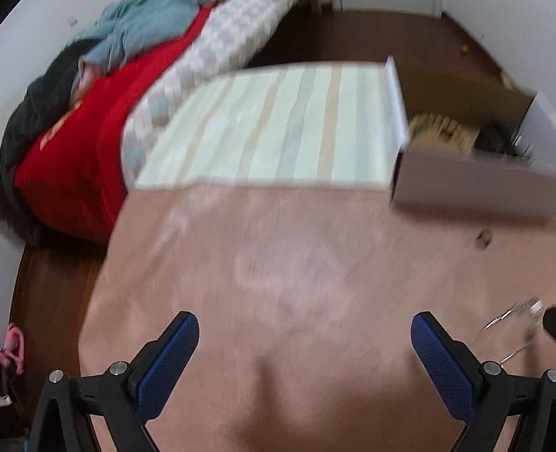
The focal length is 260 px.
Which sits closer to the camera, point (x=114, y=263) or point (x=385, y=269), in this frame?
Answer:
point (x=385, y=269)
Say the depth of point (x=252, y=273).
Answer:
20.2 centimetres
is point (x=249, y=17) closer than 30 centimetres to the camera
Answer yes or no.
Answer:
no
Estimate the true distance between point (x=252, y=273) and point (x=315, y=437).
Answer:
13.5 centimetres
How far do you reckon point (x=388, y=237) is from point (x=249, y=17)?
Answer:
67.4 centimetres
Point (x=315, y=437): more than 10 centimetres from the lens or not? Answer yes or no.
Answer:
yes
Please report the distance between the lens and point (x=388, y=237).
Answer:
18.8 centimetres
